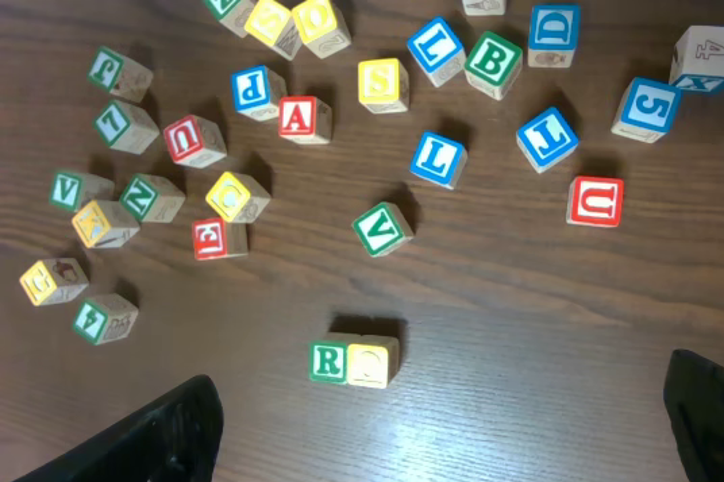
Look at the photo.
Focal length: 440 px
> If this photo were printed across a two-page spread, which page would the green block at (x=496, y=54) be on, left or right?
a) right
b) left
a
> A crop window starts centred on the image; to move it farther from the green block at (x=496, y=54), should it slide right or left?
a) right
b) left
b
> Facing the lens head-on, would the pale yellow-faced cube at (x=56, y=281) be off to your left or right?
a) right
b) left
a
